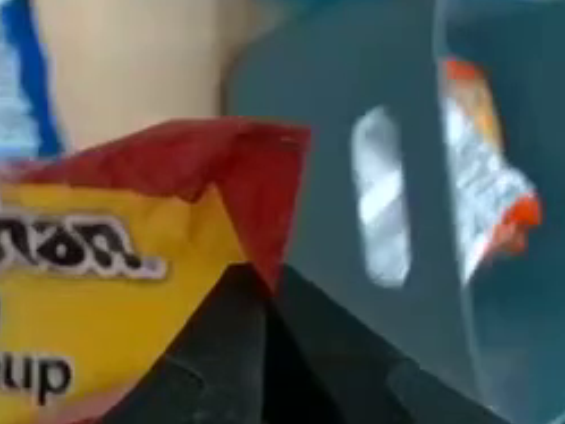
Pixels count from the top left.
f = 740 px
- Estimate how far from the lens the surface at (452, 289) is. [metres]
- Estimated at 0.248 m.
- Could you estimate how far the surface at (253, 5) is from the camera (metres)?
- Roughly 0.349 m from the viewpoint.
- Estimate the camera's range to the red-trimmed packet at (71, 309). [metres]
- Looks like 0.112 m.
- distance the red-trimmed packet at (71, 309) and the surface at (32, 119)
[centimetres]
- They're about 12.8 cm apart.
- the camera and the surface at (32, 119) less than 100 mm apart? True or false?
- false
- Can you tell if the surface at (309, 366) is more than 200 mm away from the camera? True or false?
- false
